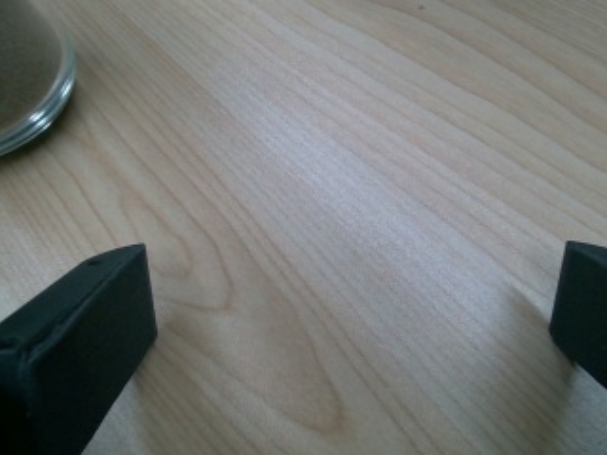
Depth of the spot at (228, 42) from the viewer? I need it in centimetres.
Roughly 14.3 cm from the viewpoint.

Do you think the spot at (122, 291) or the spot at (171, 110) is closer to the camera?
I'd say the spot at (122, 291).

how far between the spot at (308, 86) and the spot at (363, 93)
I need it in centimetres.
Estimated: 1.8 cm.

